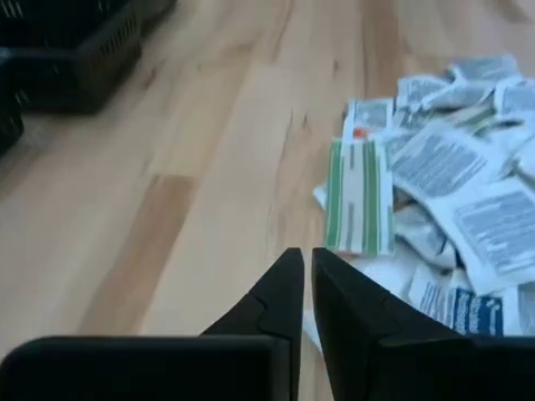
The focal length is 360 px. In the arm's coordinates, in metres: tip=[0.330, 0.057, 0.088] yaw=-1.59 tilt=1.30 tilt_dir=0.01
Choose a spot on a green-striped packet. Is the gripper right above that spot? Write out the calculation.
Green-striped packet: pixel (359, 195)
Where the gripper would land: (314, 365)
Offset right in the image ≈ 0.031 m
Offset up in the image ≈ 0.079 m
Image right, in the arm's axes = (cos(yaw), sin(yaw)) = (cos(-1.59), sin(-1.59)) = (-0.019, -1.000)
Image up, in the arm's axes = (-sin(yaw), cos(yaw)) = (1.000, -0.019)
Move = offset right · image right + offset up · image up = 0.031 · (-0.019, -1.000) + 0.079 · (1.000, -0.019) = (0.078, -0.033) m
Target = tip + move = (0.330, 0.057) + (0.078, -0.033) = (0.408, 0.024) m
Length of the move = √(0.078² + (-0.033)²) = 0.085 m
Lined up (within 0.02 m)? 0.085 ≥ 0.02, so no
